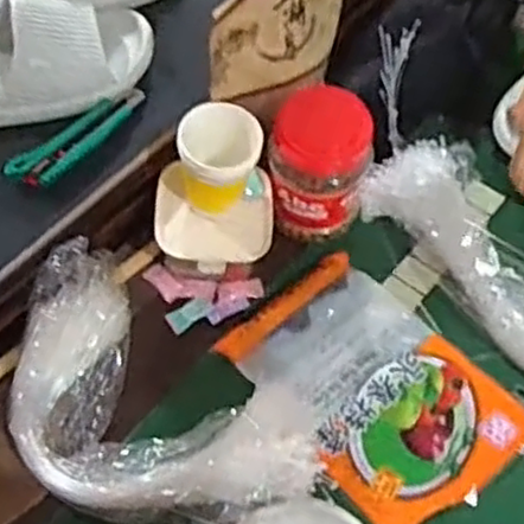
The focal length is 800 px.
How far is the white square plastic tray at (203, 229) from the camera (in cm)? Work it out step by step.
Edge pixels: (154, 211), (273, 211)
Actual size: about 11.5 cm
Apparent size = 273 - 154 = 119 px
Depth = focal length * actual size / apparent size = 800 * 11.5 / 119 = 77.3 cm
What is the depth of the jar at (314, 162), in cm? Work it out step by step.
Edge pixels: (321, 83), (321, 239)
Actual size: about 14.8 cm
Apparent size = 239 - 83 = 156 px
Depth = focal length * actual size / apparent size = 800 * 14.8 / 156 = 75.9 cm
